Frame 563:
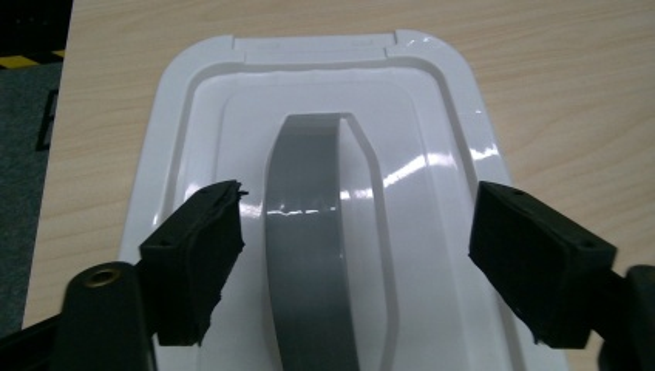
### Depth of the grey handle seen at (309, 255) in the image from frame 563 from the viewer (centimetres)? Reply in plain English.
Around 10.4 cm.

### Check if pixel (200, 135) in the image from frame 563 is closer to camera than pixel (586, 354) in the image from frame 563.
no

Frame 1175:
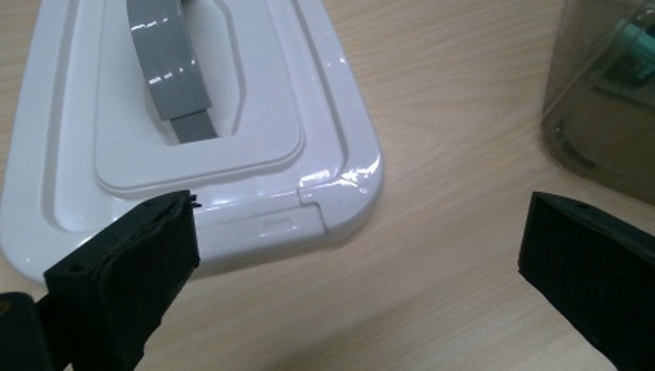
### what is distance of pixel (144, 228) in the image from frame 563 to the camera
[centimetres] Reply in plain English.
14.7 cm or so.

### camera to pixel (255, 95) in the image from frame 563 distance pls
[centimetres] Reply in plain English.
18.1 cm from the camera.

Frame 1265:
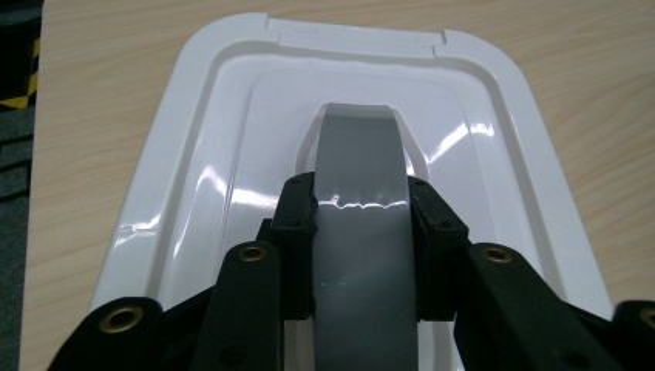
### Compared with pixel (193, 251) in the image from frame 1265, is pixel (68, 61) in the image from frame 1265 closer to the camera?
no

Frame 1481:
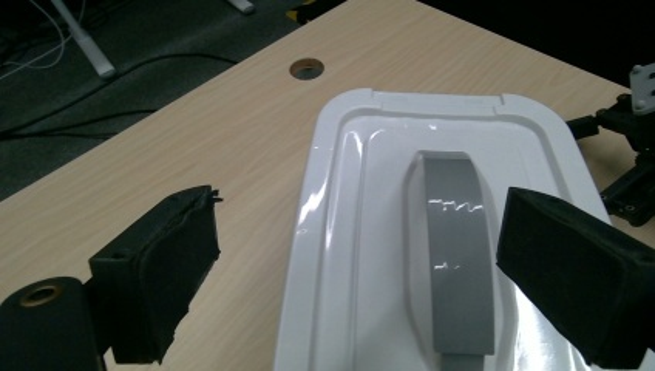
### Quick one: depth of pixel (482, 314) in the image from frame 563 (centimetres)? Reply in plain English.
13.2 cm or so.

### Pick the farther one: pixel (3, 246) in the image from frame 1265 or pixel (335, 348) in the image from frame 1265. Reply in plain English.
Pixel (3, 246) in the image from frame 1265, by depth.

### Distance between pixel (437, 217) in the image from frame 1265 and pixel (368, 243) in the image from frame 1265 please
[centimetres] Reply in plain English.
They're about 1.8 cm apart.

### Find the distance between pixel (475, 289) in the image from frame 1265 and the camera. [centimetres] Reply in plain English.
Its depth is about 6.5 cm.

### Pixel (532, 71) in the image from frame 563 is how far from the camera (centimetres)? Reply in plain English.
Pixel (532, 71) in the image from frame 563 sits about 19.5 cm away.

